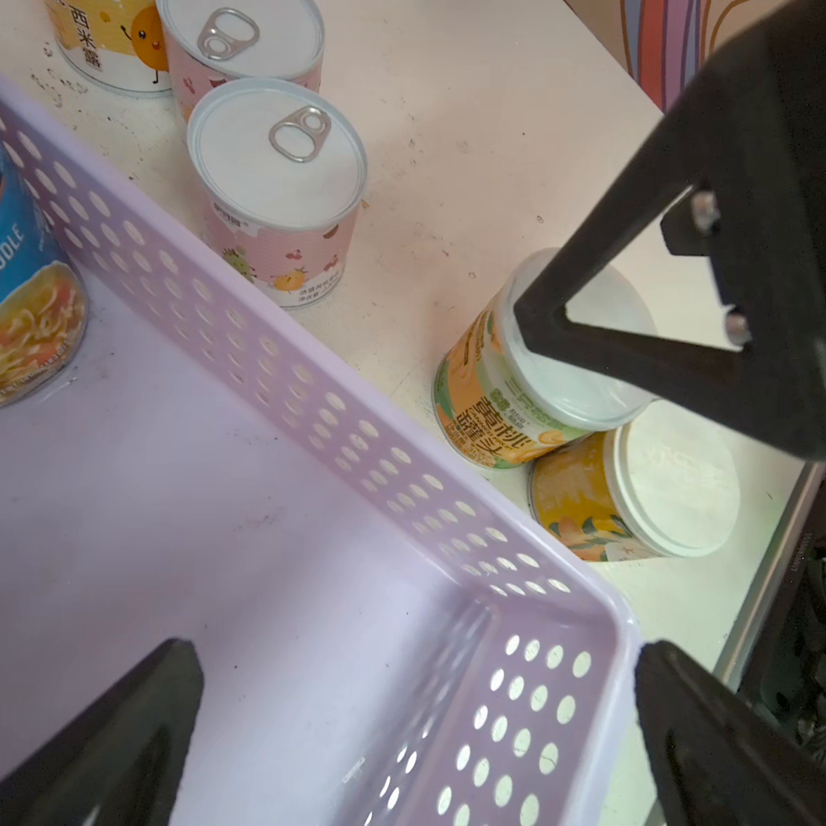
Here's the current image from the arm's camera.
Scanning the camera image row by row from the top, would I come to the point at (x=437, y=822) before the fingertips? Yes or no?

No.

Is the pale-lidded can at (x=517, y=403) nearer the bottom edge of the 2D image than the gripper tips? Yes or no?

No.

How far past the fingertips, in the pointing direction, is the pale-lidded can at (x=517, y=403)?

0.105 m forward.

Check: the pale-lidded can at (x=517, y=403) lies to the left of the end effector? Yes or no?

no

